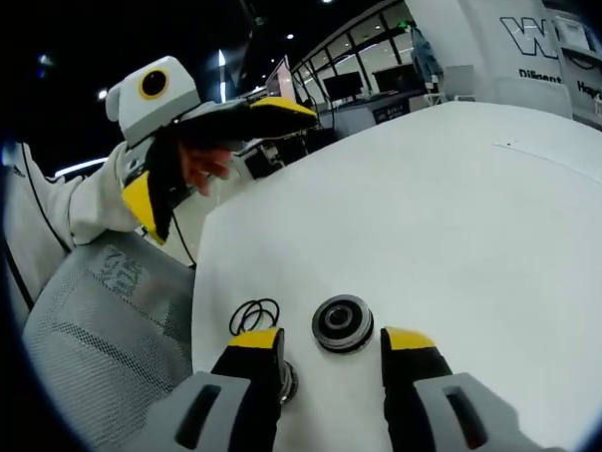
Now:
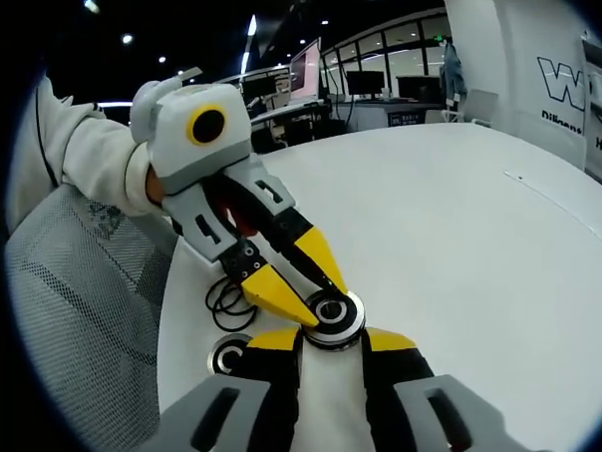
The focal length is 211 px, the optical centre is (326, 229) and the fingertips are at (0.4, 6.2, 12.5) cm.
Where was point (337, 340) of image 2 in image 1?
[346, 344]
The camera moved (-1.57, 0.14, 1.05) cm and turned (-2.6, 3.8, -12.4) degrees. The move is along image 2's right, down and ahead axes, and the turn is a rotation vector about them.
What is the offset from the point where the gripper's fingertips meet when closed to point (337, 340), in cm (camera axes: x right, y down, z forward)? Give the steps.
Match in image 1: (346, 344)
Lens distortion: noticeable, but triangulation still works here
With the camera's turn undone = (346, 344) rotated by (2.6, -3.8, 12.4) degrees = (308, 332)
Shift in x = 308 − 337 = -29 px
Pixels from centre = 308 − 326 = -18 px
Depth = (focal length × move right − pixels from centre × move ahead) ÷ shift = (211 × (-1.57) − (-18) × 1.05) ÷ (-29) = (-331.27 − (-18.9)) ÷ (-29) = -312.37 ÷ (-29) = 10.8 cm
Right of the camera ≈ 0.6 cm
Down from the camera ≈ 6.3 cm
From the fingertips = (right, down, depth) − fingertips = (0.6, 6.3, 10.8) − (0.4, 6.2, 12.5) = (0.2, 0.1, -1.7) cm
Between the fingers? yes
